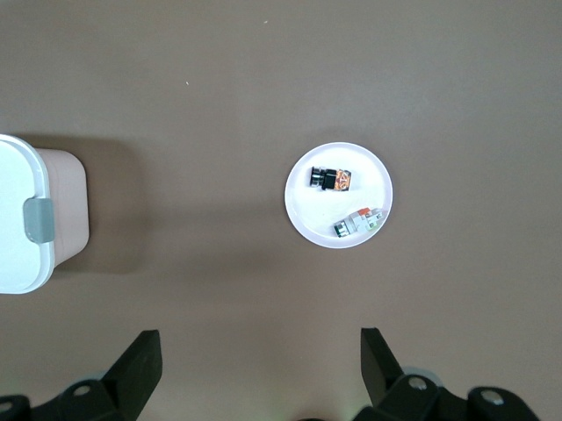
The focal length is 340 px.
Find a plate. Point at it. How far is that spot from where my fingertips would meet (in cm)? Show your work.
Where the fingertips would meet: pixel (260, 335), depth ≈ 16.4 cm
Plate: pixel (314, 208), depth ≈ 58.6 cm
Forward = object depth − fingertip depth = 58.6 − 16.4 = 42.2 cm
Right of the fingertips ≈ 6.5 cm
Down from the fingertips ≈ -6.6 cm
Distance = √(forward² + right² + down²) = √(42.2² + 6.5² + (-6.6)²) = 43.2 cm
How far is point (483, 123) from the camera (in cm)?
55.1
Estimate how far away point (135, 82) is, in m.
0.586
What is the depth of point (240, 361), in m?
0.660
